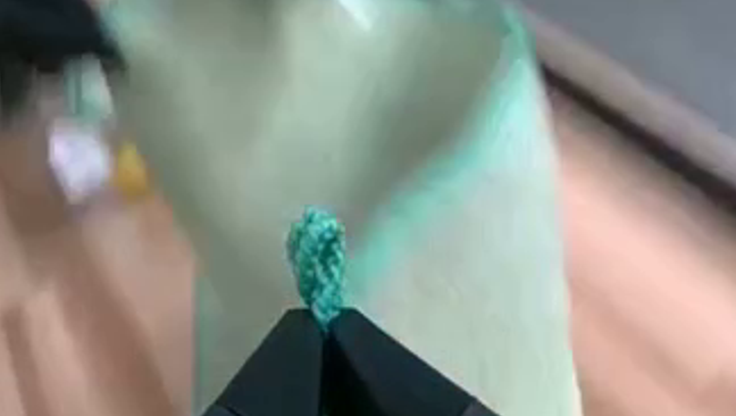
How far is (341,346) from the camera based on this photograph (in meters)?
0.091

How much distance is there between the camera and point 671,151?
49.8 cm

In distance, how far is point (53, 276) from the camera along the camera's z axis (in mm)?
523

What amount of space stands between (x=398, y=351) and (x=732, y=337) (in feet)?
1.239

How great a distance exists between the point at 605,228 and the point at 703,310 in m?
0.073

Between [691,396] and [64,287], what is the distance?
400mm

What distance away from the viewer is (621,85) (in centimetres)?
53.4

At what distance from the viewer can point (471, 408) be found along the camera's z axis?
0.076 metres

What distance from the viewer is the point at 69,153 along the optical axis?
1.709 ft

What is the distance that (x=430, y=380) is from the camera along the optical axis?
0.269ft

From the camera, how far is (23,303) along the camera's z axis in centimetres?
50.9

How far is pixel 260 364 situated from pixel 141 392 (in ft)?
1.299

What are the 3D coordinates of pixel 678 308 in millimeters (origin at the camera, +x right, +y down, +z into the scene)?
(167, 55, 432)

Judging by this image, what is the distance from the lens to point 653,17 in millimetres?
1929

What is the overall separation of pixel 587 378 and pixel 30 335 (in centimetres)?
35.8

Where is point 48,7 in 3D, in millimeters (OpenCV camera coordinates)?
(-101, -63, 223)

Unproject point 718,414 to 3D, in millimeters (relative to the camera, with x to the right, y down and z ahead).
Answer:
(171, 102, 390)
